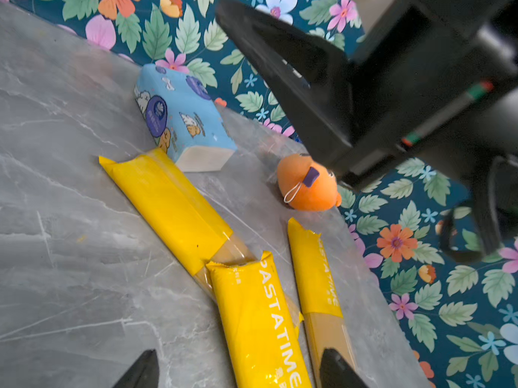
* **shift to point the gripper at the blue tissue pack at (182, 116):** Left: 0.07 m / up: 0.05 m
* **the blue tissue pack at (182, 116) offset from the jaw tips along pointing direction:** 0.29 m
